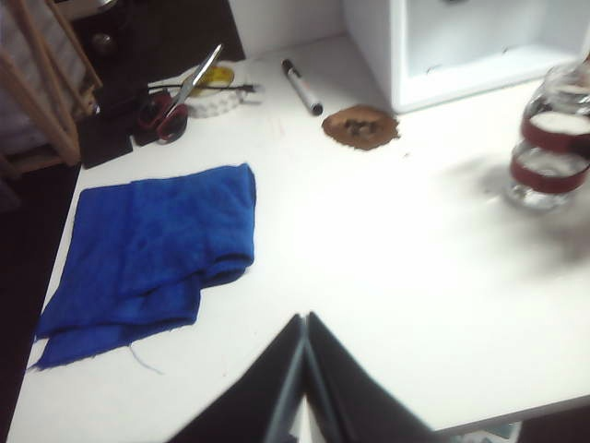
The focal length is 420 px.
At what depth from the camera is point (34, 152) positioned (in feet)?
7.265

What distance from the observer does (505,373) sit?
327mm

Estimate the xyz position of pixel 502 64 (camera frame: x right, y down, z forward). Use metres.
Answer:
(0.258, -0.205, 0.543)

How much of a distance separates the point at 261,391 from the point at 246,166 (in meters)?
0.453

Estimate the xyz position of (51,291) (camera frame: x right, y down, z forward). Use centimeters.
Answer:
(-28.2, 7.6, 47.0)

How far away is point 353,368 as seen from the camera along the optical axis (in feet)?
0.246

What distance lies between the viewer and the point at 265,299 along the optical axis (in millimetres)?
408

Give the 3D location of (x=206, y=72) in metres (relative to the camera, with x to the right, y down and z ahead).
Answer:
(-0.149, -0.231, 0.643)

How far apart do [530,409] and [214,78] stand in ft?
1.885

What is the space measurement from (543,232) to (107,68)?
10.303 ft

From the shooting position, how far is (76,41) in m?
2.489

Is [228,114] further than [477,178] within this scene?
Yes

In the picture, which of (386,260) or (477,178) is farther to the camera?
(477,178)

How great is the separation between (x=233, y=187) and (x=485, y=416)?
32.9 centimetres

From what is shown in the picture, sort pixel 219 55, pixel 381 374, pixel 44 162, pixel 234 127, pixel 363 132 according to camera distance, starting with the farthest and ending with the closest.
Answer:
pixel 44 162
pixel 219 55
pixel 234 127
pixel 363 132
pixel 381 374

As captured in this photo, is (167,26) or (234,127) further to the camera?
(167,26)

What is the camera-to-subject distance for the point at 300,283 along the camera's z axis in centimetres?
41.2

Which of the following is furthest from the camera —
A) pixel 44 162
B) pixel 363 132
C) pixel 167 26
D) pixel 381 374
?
pixel 167 26

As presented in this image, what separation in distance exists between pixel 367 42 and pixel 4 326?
1734 millimetres

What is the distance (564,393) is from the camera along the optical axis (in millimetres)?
310

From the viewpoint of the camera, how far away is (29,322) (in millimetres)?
1598

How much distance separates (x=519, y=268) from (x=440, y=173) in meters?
0.136

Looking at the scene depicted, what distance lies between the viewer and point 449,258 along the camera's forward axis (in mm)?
399
